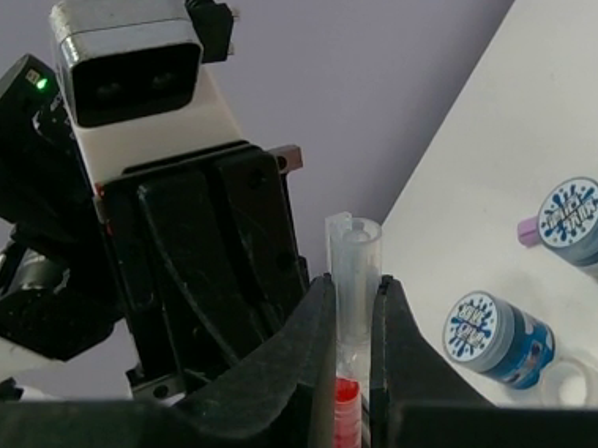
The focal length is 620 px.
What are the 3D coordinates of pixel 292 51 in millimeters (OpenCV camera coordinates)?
(-7, -215, 774)

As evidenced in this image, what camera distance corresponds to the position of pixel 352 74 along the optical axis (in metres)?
0.80

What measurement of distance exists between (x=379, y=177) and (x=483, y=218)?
230mm

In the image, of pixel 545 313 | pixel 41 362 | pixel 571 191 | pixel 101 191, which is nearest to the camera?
pixel 101 191

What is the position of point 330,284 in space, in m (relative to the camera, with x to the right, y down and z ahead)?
(0.007, 0.013, 0.136)

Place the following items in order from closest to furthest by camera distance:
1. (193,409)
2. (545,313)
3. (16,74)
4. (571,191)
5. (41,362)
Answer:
(193,409) < (16,74) < (41,362) < (571,191) < (545,313)

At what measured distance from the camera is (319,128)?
0.81 meters

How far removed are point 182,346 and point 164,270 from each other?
32mm

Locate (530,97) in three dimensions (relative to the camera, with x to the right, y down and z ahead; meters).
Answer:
(0.261, -0.144, 0.670)

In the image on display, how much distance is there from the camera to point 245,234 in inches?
8.87

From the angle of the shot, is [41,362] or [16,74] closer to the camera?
[16,74]

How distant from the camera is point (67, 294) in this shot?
330 mm

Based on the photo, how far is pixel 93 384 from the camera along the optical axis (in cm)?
82.7

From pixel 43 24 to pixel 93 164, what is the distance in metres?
0.54

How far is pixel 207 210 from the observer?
8.72 inches

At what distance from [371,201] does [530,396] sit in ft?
1.35

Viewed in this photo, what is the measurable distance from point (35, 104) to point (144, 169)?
0.07m

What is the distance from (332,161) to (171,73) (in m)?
0.62

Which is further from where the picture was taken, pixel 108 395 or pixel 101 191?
pixel 108 395

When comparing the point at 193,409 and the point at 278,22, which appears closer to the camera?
the point at 193,409

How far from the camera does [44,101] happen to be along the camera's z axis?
0.28 meters

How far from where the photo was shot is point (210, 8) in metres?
0.22

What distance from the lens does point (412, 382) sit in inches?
3.28
